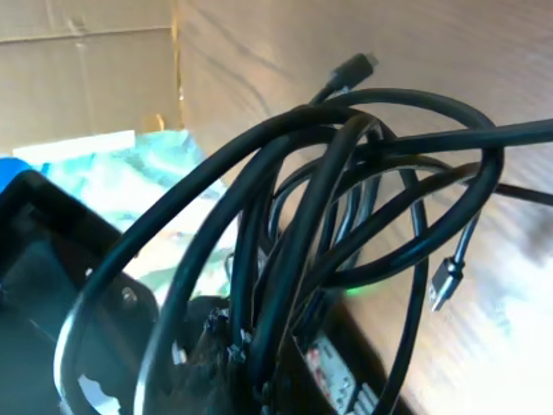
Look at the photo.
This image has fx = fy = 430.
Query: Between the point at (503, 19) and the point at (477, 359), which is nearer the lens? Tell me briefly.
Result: Going with the point at (503, 19).
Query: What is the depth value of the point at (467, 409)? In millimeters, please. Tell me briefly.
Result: The camera is 328 millimeters from the point at (467, 409).
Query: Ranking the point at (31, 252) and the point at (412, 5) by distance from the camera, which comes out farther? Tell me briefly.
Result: Farther: the point at (412, 5)
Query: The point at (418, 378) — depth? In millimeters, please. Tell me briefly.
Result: It's about 370 millimeters away.
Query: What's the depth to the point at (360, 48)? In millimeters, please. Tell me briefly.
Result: 342 millimeters.
